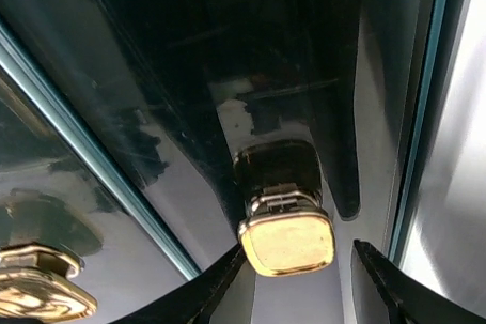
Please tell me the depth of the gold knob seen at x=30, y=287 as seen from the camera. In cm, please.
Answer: 12.1
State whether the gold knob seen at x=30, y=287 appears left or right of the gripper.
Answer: left
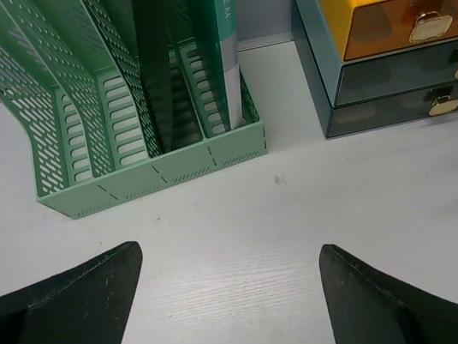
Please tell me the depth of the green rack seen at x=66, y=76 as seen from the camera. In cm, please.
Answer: 46.7
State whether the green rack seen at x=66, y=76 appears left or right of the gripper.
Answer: left
